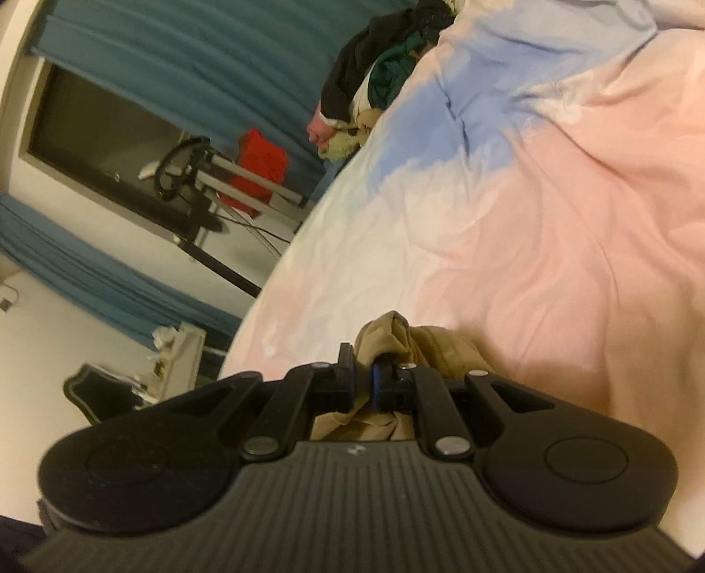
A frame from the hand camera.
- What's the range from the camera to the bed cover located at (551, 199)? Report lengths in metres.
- The picture puts the bed cover located at (551, 199) at a depth of 0.18m.
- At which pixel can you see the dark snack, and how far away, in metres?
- I can't find the dark snack in this picture.
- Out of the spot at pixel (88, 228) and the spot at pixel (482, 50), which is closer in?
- Of the spot at pixel (88, 228) and the spot at pixel (482, 50), the camera is closer to the spot at pixel (482, 50).
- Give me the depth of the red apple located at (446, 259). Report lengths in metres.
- I can't see the red apple here.
